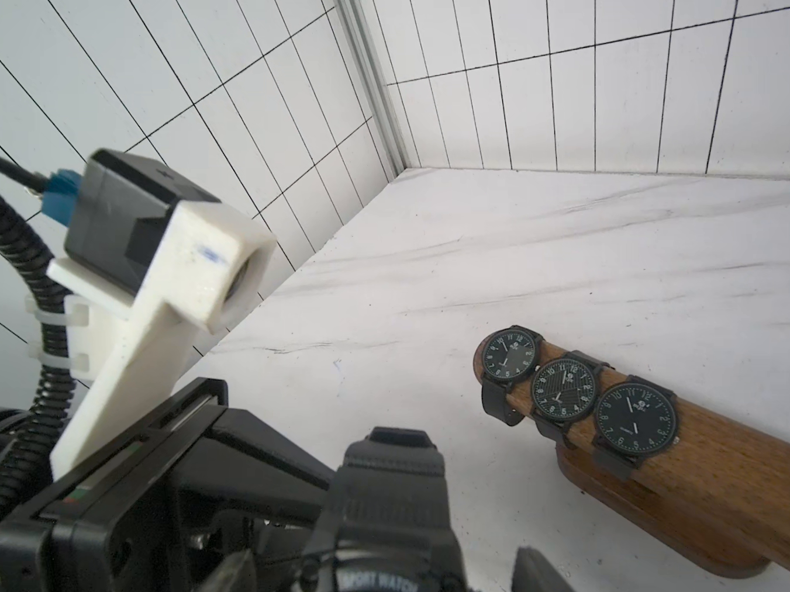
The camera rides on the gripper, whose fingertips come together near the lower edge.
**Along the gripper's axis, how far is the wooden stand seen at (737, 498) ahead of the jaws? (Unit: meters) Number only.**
0.081

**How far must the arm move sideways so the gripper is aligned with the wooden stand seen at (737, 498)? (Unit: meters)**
right by 0.174

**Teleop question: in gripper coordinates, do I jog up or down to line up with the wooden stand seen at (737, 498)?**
down

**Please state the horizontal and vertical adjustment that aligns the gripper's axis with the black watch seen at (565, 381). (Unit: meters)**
right by 0.119; down by 0.043

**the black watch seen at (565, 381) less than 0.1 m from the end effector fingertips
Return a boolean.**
false

